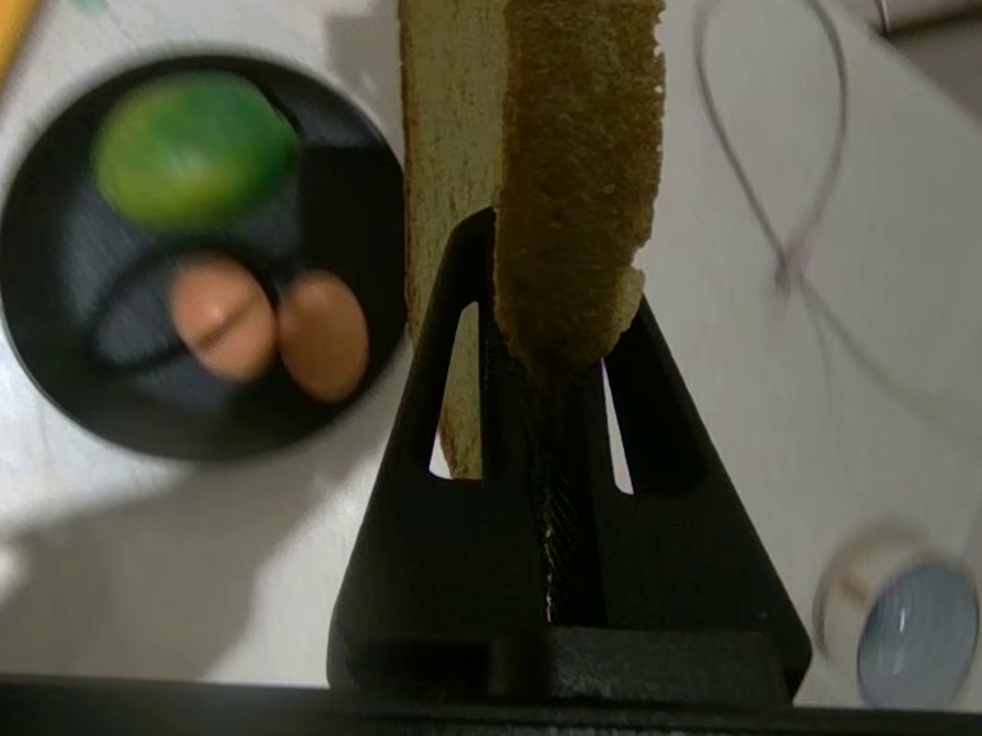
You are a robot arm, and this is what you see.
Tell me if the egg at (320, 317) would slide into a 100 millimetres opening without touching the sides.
yep
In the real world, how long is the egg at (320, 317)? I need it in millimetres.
65 millimetres
